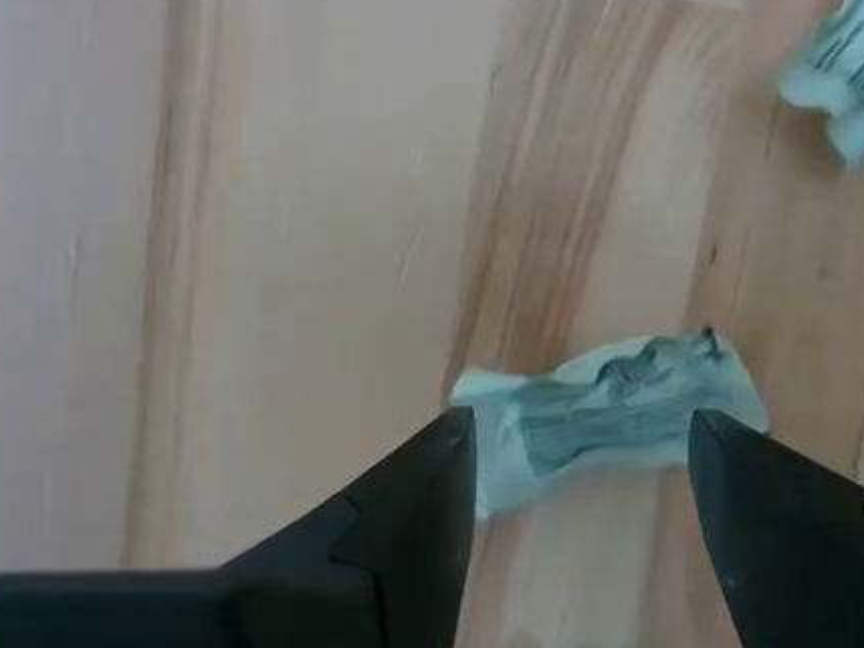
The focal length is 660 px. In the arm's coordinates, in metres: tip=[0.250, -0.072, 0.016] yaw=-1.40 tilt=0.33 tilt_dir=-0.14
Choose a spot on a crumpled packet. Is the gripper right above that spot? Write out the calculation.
Crumpled packet: pixel (606, 402)
Where the gripper would land: (580, 429)
Offset right in the picture ~ 0.005 m
Offset up in the picture ~ 0.005 m
Picture right, in the arm's axes = (cos(yaw), sin(yaw)) = (cos(-1.40), sin(-1.40)) = (0.170, -0.985)
Picture up, in the arm's axes = (-sin(yaw), cos(yaw)) = (0.985, 0.170)
Move = offset right * picture right + offset up * picture up = 0.005 * (0.170, -0.985) + 0.005 * (0.985, 0.170) = (0.006, -0.004) m
Goal = tip + move = (0.250, -0.072) + (0.006, -0.004) = (0.256, -0.076) m
Distance to move = sqrt(0.006**2 + (-0.004)**2) = 0.007 m
Lined up (within 0.02 m)? 0.007 < 0.02, so yes
